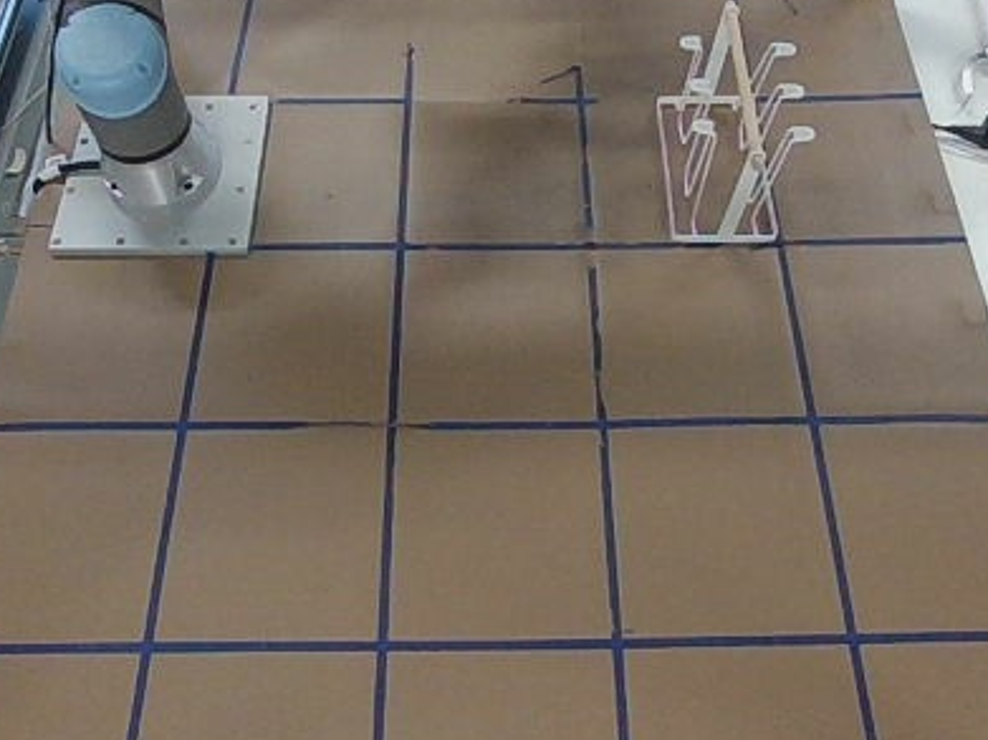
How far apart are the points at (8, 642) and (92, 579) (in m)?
0.095
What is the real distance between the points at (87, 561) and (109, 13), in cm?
60.1
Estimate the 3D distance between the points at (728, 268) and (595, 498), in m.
0.343
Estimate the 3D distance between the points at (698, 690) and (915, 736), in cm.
20.8
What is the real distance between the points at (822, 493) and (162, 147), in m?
0.856
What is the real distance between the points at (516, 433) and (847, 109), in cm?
65.6
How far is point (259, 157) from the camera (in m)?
1.233
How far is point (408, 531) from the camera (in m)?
1.002
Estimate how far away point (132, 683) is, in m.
0.930
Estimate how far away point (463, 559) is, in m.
0.986
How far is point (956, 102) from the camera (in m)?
1.387
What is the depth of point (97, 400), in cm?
108.0
